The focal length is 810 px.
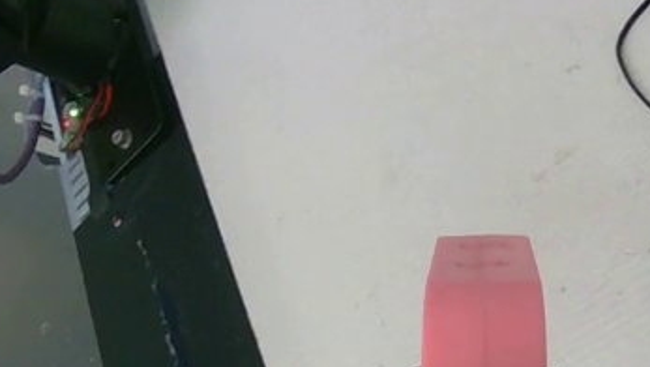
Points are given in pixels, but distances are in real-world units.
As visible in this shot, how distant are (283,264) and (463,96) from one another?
0.139 metres

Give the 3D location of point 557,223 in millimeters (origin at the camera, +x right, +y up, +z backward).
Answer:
(103, -17, -351)

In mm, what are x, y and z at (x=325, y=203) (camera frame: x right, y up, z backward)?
(2, -11, -451)

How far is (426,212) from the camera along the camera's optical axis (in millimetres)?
403

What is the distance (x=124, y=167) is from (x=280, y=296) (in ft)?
0.574

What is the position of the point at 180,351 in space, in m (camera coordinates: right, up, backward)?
(-0.084, -0.101, -0.504)

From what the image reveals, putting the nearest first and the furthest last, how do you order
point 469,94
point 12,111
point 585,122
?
point 585,122 < point 469,94 < point 12,111

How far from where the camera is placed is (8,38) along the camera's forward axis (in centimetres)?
56.2

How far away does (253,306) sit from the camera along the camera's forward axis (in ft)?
1.538

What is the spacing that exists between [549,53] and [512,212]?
0.254 ft

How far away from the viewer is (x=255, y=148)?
1.648 ft

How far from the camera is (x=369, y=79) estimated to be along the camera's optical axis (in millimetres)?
453

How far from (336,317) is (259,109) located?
145mm

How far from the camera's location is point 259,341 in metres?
0.459

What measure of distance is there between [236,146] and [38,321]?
21.5 centimetres

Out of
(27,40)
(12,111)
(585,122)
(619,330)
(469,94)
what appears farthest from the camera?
(12,111)

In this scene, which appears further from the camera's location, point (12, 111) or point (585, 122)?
point (12, 111)

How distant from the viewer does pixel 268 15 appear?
524mm

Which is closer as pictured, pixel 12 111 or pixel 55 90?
pixel 55 90

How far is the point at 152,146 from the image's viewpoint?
566mm

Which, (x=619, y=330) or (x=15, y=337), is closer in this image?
(x=619, y=330)

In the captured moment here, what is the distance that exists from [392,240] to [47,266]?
1.014 feet

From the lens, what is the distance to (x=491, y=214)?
1.235 ft
